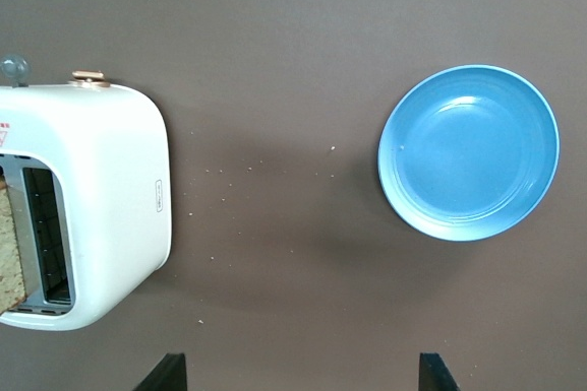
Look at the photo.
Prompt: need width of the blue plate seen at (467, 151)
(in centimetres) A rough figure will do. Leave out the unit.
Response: 20

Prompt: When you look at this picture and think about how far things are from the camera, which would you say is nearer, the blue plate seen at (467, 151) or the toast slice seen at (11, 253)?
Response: toast slice

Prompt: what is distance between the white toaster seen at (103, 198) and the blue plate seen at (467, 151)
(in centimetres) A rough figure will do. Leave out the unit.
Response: 38

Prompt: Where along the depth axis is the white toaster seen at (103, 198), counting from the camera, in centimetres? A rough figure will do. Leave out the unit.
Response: 35

